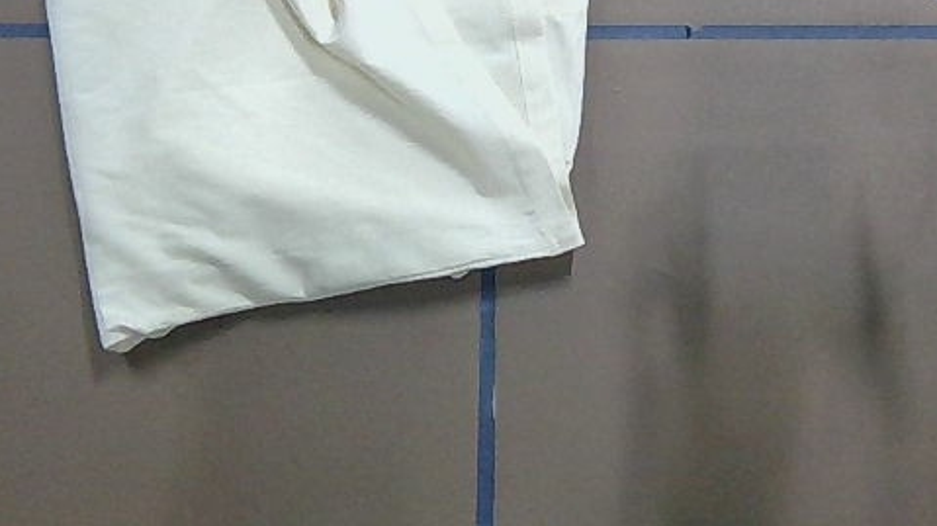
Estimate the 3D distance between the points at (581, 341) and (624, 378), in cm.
3.4
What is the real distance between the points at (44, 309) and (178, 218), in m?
0.10
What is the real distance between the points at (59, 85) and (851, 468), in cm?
54.6
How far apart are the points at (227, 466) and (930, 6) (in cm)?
53.6
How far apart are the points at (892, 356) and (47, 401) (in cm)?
50.5
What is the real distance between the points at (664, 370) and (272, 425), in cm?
23.5
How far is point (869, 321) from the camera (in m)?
0.83
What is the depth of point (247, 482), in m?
0.79
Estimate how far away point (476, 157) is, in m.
0.85
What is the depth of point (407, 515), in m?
0.79
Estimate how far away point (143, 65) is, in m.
0.86
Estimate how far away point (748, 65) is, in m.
0.89
